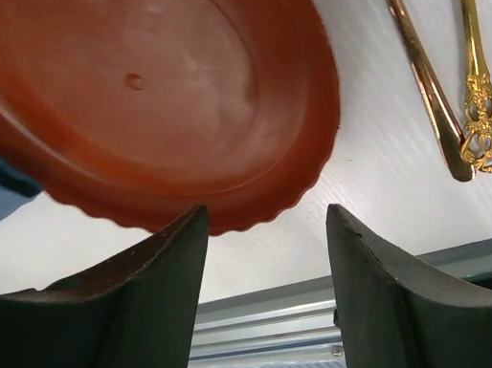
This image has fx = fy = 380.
> Moving sideways at a steady speed, the red plate at (153,75) would exit the picture slowest by heading which way, right or left?
a) right
b) left
a
> Should a stitched panorama frame go on the left or right edge to reveal more space on the gold spoon at (487,156)'s side of the gripper?
a) right
b) left
a
> Moving sideways at a steady speed, the gold spoon at (487,156) would exit the picture quickest by heading which way, left or right?
a) left
b) right
b
